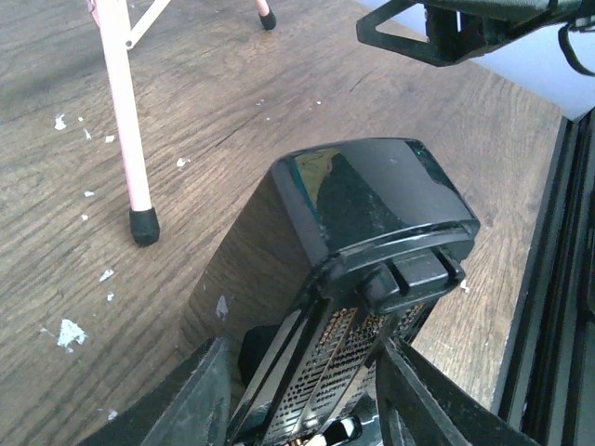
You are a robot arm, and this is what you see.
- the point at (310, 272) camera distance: 6 cm
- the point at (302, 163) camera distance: 7 cm
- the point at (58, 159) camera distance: 30 cm
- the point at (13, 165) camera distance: 28 cm
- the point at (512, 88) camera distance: 54 cm
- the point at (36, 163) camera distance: 29 cm
